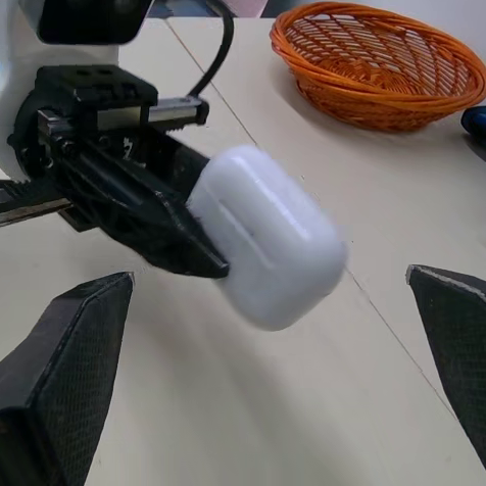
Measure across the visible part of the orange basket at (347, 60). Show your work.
Real size ≈ 26.3 cm
Edge pixels: (271, 37), (480, 102)
Size in the image = √((480 - 271)² + (102 - 37)²) = 219 px
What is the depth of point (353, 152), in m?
0.47
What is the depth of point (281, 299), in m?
0.12
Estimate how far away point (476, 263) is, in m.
0.38
